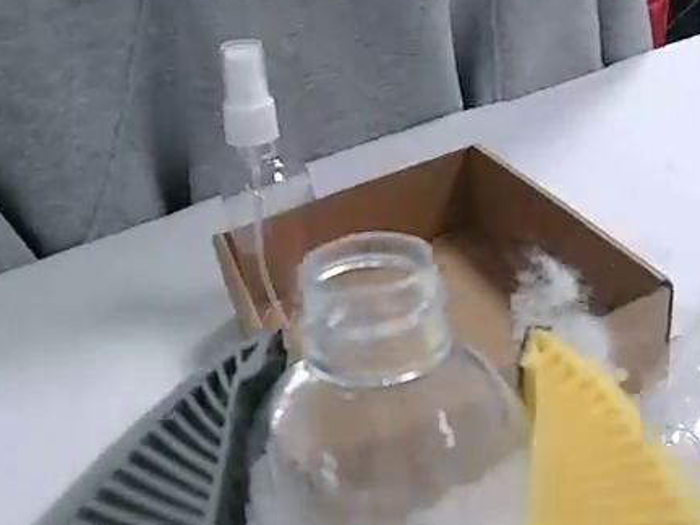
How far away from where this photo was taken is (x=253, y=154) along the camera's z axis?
0.303 m

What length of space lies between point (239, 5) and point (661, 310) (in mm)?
287

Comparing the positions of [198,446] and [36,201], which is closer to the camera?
[198,446]

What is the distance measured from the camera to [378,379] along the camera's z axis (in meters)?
0.101

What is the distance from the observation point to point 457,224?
1.381 feet

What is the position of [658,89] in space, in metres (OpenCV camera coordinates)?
(0.227, -0.127, 0.531)

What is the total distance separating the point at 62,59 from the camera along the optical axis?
40.9cm

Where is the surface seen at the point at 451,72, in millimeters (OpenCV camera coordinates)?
(72, -136, 514)

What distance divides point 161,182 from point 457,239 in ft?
0.663

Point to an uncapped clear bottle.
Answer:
[383, 417]

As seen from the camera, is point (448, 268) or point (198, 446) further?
point (448, 268)

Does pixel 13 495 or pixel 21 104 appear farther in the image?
pixel 21 104

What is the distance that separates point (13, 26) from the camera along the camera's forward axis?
392mm

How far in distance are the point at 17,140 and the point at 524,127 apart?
0.335 m

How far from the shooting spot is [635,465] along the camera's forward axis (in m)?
0.089

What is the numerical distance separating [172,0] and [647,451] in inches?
15.17

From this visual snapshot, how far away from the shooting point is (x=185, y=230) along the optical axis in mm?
482

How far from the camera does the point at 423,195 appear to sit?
405mm
